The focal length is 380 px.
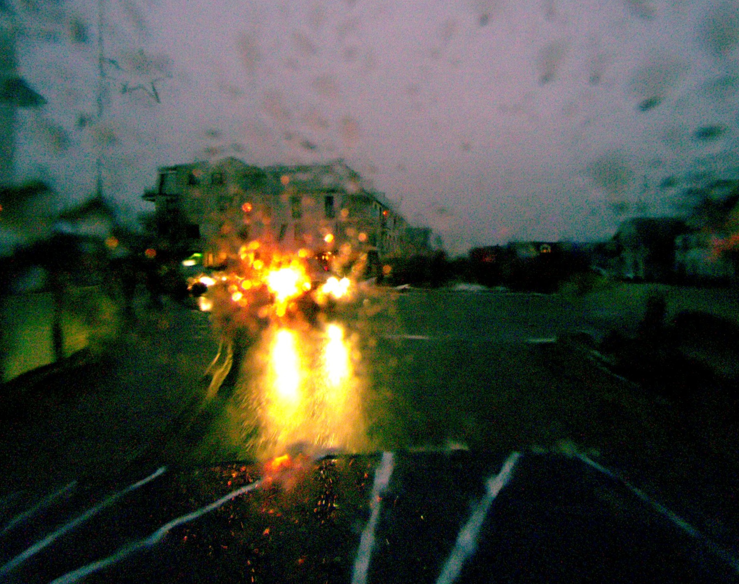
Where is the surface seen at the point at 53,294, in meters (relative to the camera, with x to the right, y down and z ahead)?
(-4.77, 0.02, 6.01)

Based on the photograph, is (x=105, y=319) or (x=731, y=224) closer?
(x=105, y=319)

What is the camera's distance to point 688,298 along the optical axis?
540 inches

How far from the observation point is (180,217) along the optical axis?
45642mm

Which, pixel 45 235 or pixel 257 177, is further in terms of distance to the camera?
pixel 257 177

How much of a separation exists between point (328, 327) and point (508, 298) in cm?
802

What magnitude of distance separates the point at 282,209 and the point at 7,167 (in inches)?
1500

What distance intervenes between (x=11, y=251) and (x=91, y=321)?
201 centimetres

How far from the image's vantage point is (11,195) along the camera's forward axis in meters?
5.80

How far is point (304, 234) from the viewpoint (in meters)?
42.7

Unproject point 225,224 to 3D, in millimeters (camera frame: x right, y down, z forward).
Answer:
(-16700, -7930, 44380)

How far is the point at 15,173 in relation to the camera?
231 inches

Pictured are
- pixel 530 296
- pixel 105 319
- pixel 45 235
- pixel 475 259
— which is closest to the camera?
pixel 105 319

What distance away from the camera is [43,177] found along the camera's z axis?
339 inches

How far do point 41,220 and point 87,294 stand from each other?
4152mm

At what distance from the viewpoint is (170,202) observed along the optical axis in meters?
46.0

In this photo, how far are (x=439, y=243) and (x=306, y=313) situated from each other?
65.0 meters

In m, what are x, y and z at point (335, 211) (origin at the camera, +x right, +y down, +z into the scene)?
(-3.70, -8.84, 41.37)

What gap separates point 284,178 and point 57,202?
122ft

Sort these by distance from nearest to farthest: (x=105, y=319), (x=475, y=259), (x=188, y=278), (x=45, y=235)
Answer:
(x=105, y=319) < (x=45, y=235) < (x=188, y=278) < (x=475, y=259)

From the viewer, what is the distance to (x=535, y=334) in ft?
26.6

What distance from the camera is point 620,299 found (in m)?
13.4
